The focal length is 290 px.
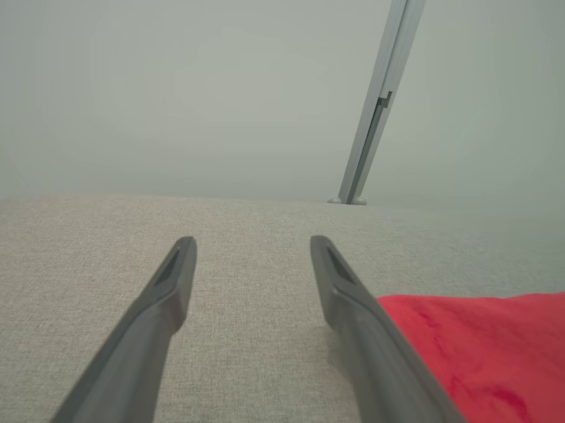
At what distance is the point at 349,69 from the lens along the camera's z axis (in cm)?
64.0

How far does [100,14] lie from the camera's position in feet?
1.682

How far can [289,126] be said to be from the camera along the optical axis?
0.676 meters

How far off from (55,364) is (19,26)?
0.662m

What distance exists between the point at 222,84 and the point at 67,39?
0.309 m

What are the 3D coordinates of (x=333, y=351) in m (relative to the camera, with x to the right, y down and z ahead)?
(0.037, 0.101, 0.204)

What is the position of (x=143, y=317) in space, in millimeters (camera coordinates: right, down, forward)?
(-35, 27, 69)

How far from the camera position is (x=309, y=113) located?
2.197ft

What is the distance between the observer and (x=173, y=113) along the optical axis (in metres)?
0.619

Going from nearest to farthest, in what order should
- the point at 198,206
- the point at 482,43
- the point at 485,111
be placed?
the point at 198,206 < the point at 482,43 < the point at 485,111

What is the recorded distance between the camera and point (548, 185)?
87.9 cm

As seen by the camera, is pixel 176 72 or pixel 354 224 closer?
pixel 354 224

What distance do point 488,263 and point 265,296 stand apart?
27.6 cm

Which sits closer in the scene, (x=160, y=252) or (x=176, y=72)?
(x=160, y=252)

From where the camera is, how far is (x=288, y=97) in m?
0.645

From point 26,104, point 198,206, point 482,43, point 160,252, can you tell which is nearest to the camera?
point 160,252

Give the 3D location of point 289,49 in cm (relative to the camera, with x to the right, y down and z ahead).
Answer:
(1.4, -33.6, 60.1)

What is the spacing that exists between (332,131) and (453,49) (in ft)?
1.022

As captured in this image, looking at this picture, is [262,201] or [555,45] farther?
[555,45]

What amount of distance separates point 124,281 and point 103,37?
0.540 metres

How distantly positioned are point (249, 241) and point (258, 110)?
421 millimetres

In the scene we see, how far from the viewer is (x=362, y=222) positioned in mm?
396

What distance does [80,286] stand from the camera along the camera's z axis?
225 millimetres
